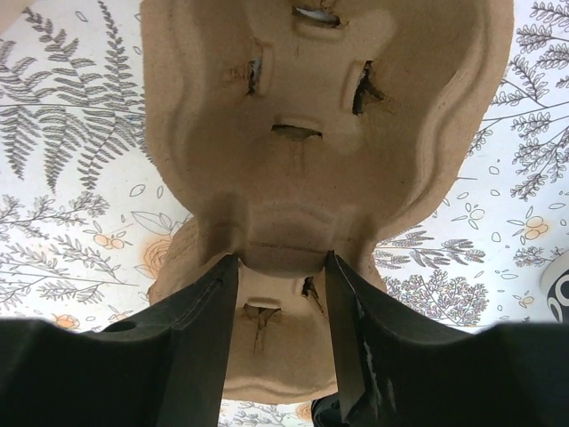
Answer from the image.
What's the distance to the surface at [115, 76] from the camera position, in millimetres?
Approximately 167 millimetres
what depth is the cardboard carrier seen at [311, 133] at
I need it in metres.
Approximately 0.155 metres
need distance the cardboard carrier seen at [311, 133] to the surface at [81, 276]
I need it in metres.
Approximately 0.195 metres
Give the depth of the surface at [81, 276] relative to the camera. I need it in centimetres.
Approximately 24.4 centimetres
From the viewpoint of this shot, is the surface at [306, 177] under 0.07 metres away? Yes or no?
No
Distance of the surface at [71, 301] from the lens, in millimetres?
Approximately 259 millimetres
